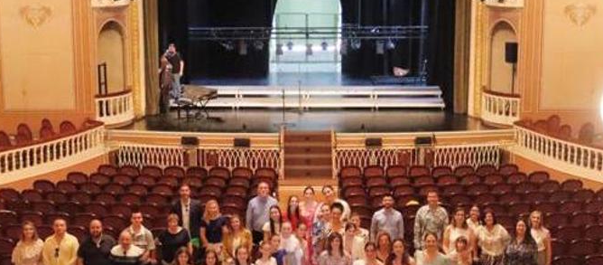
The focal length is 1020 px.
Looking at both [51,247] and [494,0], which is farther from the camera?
[494,0]

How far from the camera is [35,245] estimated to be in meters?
10.1

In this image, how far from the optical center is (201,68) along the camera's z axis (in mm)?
24039

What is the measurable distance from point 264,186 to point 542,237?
3.02 meters

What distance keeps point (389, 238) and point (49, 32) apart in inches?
439

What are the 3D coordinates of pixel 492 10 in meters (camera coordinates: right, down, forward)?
(3.71, -2.38, 20.08)

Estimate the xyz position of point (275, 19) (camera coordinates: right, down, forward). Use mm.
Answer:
(-636, -2785, 25122)

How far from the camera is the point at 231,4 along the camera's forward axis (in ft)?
80.0

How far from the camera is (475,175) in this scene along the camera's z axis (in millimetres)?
15076

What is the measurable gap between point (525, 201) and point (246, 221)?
407cm

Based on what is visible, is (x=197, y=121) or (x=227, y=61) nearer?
(x=197, y=121)

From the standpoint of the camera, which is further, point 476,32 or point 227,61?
point 227,61

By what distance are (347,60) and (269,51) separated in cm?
191

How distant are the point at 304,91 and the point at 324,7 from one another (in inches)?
155

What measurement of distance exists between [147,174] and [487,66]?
8.39m

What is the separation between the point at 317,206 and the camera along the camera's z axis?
11482mm

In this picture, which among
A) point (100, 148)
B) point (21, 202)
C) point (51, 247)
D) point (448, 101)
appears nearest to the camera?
point (51, 247)

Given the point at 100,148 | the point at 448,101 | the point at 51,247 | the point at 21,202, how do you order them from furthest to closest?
the point at 448,101 > the point at 100,148 > the point at 21,202 > the point at 51,247

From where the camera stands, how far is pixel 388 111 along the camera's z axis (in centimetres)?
2101

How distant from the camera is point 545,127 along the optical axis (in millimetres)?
18331

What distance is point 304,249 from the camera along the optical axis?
10979mm

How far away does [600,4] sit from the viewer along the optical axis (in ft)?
63.1

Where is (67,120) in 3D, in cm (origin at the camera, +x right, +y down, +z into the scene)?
(-430, -21, 1853)
